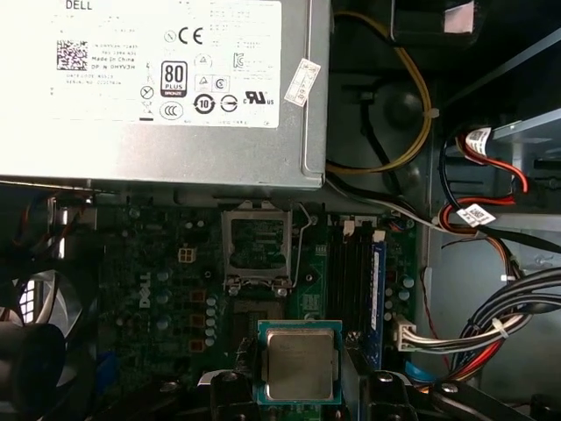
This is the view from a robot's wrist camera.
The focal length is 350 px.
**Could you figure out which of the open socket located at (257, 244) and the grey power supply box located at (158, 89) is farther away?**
The open socket

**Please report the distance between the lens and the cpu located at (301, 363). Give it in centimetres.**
About 15.0 cm

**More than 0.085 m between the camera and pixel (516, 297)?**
Yep

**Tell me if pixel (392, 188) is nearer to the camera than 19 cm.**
Nope

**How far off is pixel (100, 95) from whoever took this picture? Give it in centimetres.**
About 11.4 cm

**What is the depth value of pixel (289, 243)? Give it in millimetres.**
About 248 mm

